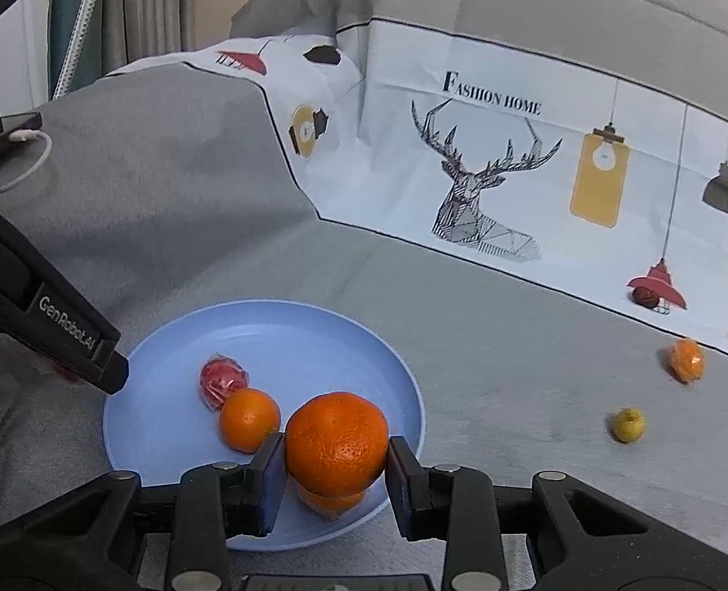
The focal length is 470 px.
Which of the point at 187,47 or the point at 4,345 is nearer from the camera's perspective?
the point at 4,345

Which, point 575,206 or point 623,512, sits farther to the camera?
point 575,206

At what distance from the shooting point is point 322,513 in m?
0.23

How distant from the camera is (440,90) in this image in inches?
22.31

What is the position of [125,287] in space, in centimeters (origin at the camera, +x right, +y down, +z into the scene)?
(-17.8, -0.8, 32.4)

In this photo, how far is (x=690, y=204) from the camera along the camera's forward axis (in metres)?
0.48

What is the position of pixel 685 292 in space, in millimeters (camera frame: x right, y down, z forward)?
(384, -12, 473)

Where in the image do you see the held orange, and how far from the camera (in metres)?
(337, 442), 0.125 metres

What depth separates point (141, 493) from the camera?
0.272ft

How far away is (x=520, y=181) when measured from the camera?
548 millimetres

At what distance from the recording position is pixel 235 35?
718mm

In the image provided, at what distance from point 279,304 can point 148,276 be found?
10.6 centimetres

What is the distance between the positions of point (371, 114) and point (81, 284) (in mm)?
438

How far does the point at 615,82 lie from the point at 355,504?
56.8 cm

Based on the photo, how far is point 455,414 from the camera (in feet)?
1.06

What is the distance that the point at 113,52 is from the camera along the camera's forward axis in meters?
0.73

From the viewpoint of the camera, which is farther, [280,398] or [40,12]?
[40,12]

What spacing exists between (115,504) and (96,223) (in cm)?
25.9
